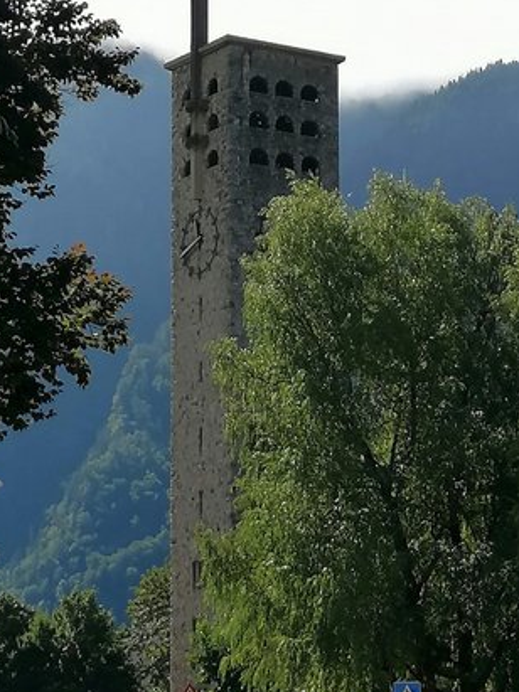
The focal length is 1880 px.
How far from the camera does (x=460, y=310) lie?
147 ft

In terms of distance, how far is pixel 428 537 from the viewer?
44.4 metres

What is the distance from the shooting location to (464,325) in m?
45.3

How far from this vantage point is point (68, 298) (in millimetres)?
25760

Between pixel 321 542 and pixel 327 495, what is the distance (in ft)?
4.22

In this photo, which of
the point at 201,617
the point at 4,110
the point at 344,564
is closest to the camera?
the point at 4,110

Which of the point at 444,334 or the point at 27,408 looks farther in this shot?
the point at 444,334

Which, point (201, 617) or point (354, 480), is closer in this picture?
point (354, 480)

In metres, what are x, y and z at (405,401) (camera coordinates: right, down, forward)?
(3.48, 1.33, 45.03)

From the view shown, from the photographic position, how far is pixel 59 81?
83.4 ft

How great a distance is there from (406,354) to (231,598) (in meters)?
7.58

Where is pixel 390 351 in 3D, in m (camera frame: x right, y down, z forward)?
(3.07, 0.12, 44.28)

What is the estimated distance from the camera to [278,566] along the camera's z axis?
43.4m

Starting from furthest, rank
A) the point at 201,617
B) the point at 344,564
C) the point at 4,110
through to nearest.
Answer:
the point at 201,617, the point at 344,564, the point at 4,110

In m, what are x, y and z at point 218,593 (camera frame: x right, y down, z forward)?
(-1.03, 6.17, 46.99)

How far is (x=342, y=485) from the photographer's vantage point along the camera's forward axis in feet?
142

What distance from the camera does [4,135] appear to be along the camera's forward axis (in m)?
23.9

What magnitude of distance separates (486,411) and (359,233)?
527cm

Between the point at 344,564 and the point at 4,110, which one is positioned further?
the point at 344,564

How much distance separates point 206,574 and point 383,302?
28.2 feet

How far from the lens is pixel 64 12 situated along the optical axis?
2527 cm

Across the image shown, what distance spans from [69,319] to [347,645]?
17440 mm

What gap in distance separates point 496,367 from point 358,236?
4.57 meters
